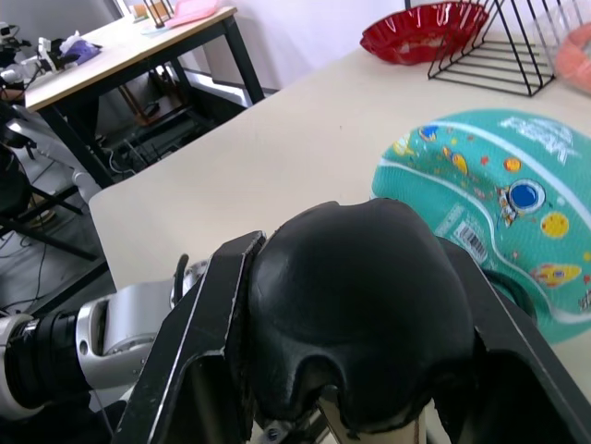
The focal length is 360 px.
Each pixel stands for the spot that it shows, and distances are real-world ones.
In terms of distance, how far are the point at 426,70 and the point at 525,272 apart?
52.2 centimetres

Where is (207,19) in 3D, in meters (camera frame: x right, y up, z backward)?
(-0.313, 0.719, -1.302)

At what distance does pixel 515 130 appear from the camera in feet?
0.710

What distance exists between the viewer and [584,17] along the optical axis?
53.7 centimetres

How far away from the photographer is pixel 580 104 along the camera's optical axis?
446 mm

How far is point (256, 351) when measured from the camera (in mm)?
62

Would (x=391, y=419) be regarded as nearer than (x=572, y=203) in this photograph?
Yes

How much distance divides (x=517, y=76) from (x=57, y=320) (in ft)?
2.100

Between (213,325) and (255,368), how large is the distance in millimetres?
10

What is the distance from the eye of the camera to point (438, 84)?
0.587 metres

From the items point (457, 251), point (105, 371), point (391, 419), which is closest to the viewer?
point (391, 419)

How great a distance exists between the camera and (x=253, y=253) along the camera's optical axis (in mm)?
77

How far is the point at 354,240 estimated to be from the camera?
6.3 cm

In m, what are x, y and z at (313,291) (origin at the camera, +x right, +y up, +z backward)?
(0.003, -0.012, -0.060)

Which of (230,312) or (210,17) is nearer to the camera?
(230,312)

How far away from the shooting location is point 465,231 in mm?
250

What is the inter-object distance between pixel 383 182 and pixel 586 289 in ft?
0.500

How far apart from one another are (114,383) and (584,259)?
0.997ft

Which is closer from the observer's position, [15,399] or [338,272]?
[338,272]

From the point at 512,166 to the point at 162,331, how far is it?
21.2 centimetres

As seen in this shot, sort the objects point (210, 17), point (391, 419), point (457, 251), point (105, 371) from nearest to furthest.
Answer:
point (391, 419) < point (457, 251) < point (105, 371) < point (210, 17)

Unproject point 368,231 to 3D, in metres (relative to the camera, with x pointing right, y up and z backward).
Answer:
(0.013, -0.002, -0.064)

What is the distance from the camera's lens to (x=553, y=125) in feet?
0.722
